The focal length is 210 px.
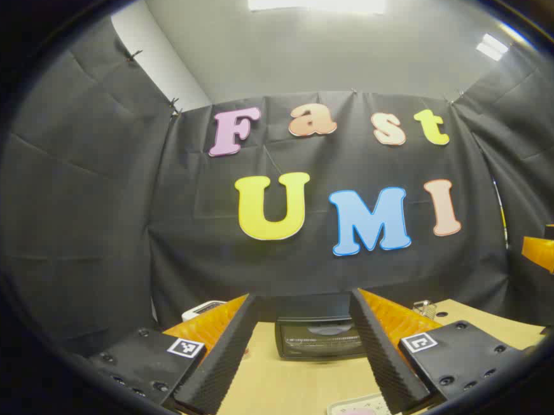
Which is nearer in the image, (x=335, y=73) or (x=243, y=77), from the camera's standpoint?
(x=335, y=73)

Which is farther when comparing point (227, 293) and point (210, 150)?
point (210, 150)

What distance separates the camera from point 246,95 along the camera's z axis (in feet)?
8.584

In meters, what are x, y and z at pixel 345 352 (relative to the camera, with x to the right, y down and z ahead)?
(0.187, 0.497, 0.435)

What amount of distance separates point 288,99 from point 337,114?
0.352 m

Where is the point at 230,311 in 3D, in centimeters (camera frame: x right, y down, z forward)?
(-3.4, 8.1, 12.1)

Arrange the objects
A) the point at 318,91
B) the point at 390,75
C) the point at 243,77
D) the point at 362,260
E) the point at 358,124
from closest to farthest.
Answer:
1. the point at 362,260
2. the point at 358,124
3. the point at 318,91
4. the point at 390,75
5. the point at 243,77

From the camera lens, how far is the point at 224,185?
1.032 meters

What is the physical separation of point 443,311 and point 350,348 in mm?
533

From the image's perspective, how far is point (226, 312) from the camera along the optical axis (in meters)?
0.118

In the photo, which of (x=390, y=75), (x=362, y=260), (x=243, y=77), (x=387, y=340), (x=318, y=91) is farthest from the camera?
(x=243, y=77)

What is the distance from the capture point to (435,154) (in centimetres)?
84.5

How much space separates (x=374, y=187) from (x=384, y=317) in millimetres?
891

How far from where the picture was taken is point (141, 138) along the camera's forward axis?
3.116 ft

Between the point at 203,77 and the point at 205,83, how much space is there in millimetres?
141

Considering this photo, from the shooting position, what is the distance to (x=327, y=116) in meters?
1.024

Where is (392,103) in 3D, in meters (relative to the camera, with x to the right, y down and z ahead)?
(0.709, -0.747, 0.974)

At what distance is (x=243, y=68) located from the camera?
6.965 feet

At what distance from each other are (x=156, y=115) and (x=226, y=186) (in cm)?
80.9

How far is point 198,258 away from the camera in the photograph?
37.05 inches

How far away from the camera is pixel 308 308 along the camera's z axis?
0.794m

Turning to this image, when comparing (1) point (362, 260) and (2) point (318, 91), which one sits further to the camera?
(2) point (318, 91)

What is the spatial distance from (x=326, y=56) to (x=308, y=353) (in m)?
2.965
